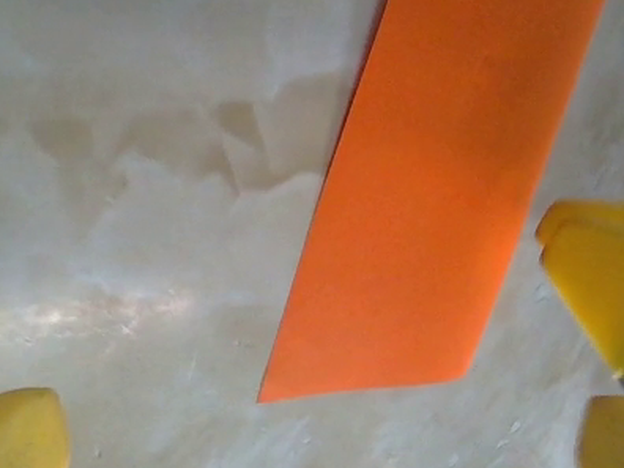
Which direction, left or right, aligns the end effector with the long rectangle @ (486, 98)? right
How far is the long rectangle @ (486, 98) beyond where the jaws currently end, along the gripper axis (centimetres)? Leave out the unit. 11.2
